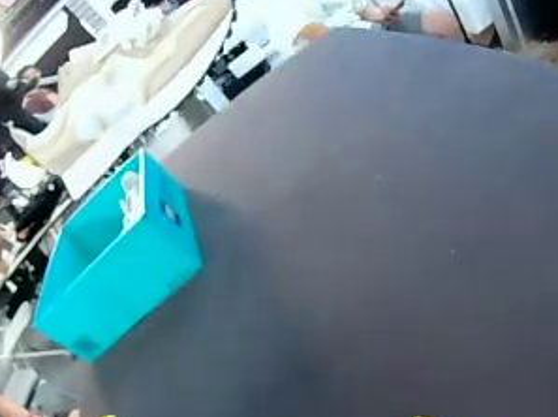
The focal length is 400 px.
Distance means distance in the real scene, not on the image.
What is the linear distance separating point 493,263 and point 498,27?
2105 mm

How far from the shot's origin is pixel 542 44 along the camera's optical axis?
5.773 feet

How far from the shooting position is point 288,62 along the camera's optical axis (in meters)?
1.152

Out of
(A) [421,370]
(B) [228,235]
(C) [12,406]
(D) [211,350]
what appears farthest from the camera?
(C) [12,406]

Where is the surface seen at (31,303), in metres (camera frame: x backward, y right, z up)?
(-2.473, -1.839, -0.638)

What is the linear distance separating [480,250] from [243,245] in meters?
0.362

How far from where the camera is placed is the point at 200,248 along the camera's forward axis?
0.691 meters

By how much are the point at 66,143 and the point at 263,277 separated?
309mm

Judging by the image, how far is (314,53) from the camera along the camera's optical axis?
108.7 centimetres

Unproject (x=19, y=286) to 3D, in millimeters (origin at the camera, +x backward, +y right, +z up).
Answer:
(-2537, -1984, -524)

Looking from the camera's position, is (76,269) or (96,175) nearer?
(96,175)

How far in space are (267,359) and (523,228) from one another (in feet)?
1.047

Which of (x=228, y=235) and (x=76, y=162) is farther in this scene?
(x=228, y=235)

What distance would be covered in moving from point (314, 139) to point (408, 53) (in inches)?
11.67

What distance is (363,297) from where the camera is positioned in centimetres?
41.8

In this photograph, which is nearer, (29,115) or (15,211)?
(29,115)

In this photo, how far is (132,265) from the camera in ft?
1.948

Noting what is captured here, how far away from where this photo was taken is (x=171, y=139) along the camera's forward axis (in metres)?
2.717

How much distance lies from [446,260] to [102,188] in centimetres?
78.3

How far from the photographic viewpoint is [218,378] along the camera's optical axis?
45.2cm

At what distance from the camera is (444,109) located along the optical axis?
1.863 feet

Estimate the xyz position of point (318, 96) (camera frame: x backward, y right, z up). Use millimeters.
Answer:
(-851, 87, 248)

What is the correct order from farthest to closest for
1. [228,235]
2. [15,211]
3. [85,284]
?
[15,211], [228,235], [85,284]
